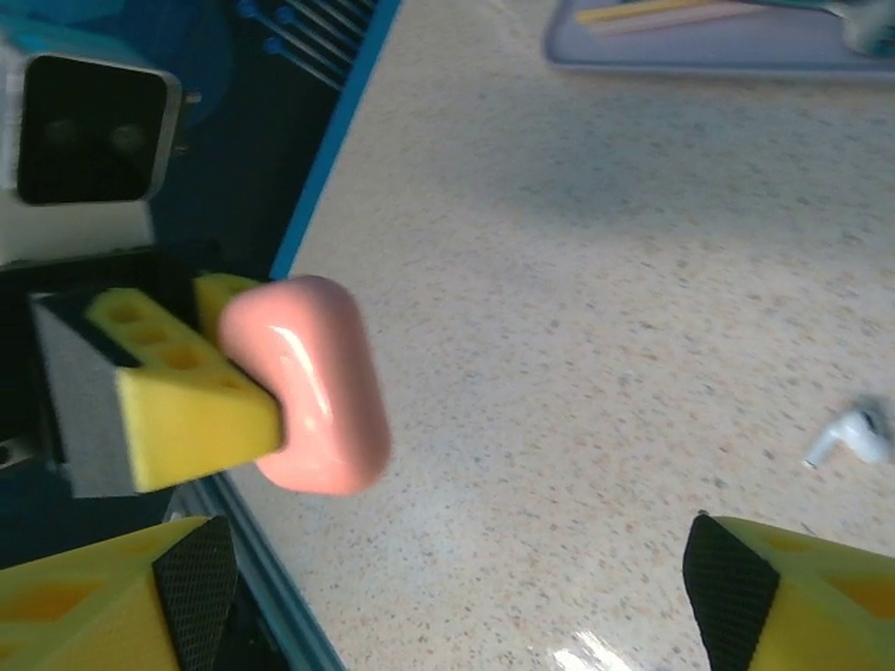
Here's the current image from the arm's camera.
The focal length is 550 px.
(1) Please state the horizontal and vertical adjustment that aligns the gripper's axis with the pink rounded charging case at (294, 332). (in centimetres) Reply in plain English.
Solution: 3.9 cm left and 1.6 cm up should do it.
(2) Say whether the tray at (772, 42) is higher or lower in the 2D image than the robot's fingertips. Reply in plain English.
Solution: In the 2D image, the tray at (772, 42) appears higher than the robot's fingertips.
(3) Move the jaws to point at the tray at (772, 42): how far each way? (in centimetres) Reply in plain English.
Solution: The move is 17.1 cm right and 8.7 cm up.
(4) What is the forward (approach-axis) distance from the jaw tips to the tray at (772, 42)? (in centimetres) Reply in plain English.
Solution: 26.5 cm.
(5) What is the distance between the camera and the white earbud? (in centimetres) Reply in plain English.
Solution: Approximately 21.7 cm.
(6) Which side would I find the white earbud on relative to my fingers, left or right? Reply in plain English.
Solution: Hmm, right.
